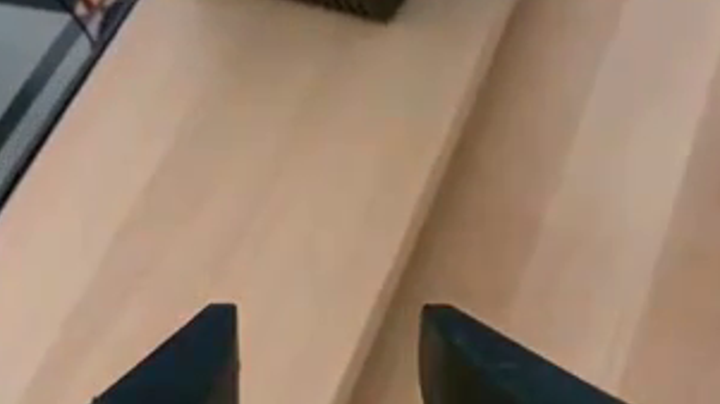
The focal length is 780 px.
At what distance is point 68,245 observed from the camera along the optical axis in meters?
0.339

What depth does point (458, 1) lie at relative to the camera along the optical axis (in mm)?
360

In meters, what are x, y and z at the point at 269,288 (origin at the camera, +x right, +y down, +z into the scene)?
(-0.037, 0.034, 0.304)

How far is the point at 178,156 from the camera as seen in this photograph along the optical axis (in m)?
0.351

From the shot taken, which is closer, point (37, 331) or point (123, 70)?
point (37, 331)

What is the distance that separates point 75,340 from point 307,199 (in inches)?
4.48

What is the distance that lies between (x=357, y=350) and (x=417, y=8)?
165mm

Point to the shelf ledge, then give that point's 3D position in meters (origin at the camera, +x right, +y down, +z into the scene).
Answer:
(276, 180), at (-0.037, -0.009, 0.331)

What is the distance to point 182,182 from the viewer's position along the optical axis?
0.342 metres

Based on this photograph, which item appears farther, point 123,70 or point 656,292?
point 123,70

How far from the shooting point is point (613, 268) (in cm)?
32.5

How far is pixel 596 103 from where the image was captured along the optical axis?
1.210 ft

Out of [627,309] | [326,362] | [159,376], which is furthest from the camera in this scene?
[627,309]

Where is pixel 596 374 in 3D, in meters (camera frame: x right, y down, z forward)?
(0.088, 0.065, 0.304)

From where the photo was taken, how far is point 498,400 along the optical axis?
3.16 inches

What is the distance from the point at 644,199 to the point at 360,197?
11.9 cm

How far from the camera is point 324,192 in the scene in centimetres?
32.2

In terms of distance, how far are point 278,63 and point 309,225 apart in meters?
0.093
